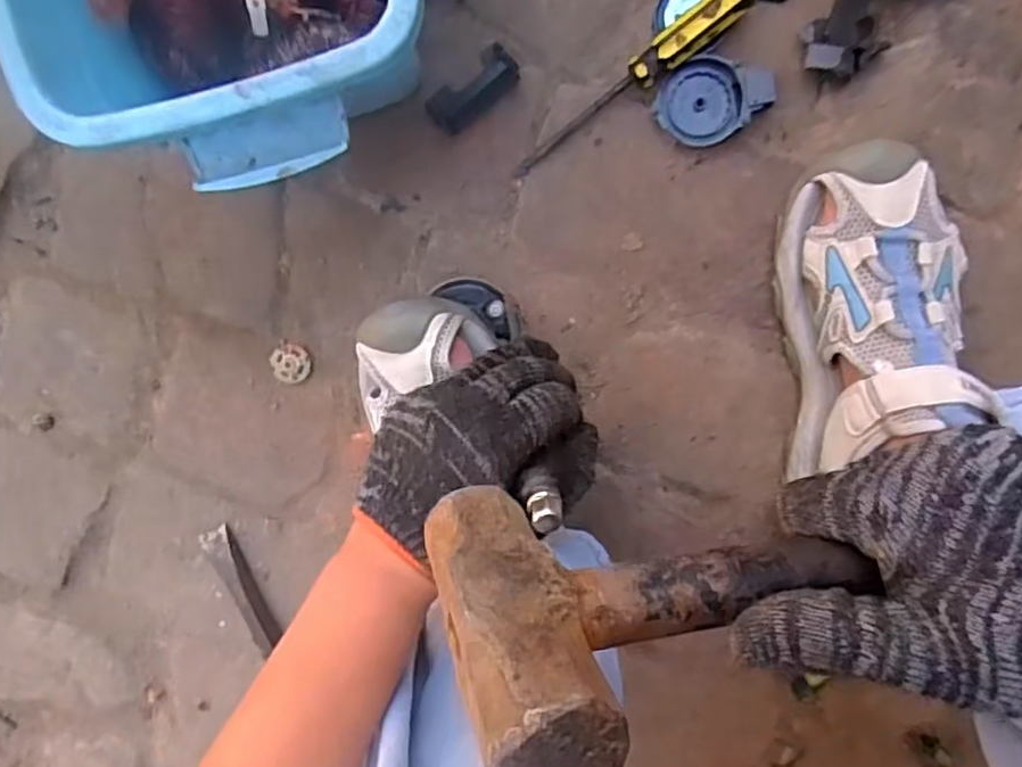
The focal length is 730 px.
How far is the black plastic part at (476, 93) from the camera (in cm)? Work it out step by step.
Endpoints: (434, 123), (512, 57)
Physical size ~ 6.6 cm
Size in the image = sqrt((512 - 434)**2 + (123 - 57)**2) = 102 px
Distance from the camera = focal length * physical size / size in the image = 730 * 6.6 / 102 = 47.2 cm
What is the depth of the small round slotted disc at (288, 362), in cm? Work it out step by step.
Endpoints: (268, 361), (313, 361)
Physical size ~ 3.2 cm
Size in the image = 313 - 268 = 45 px
Distance from the camera = focal length * physical size / size in the image = 730 * 3.2 / 45 = 51.9 cm
